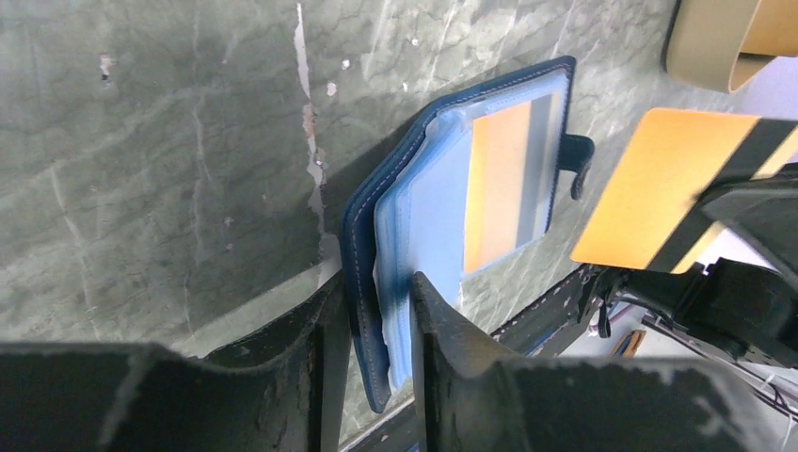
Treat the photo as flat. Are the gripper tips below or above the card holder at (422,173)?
below
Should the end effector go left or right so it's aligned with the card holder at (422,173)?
right
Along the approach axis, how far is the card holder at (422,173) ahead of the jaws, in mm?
20
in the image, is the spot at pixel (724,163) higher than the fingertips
yes
